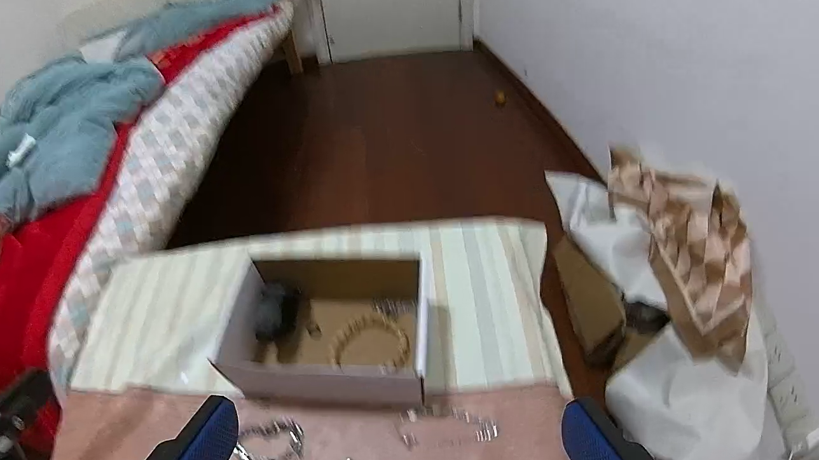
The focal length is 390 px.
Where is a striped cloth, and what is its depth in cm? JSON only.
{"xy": [156, 324], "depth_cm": 41.3}
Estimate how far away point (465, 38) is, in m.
1.999
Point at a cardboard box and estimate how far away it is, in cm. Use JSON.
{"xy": [346, 384], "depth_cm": 30.7}
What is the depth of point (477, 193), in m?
1.191
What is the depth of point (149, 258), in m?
0.488
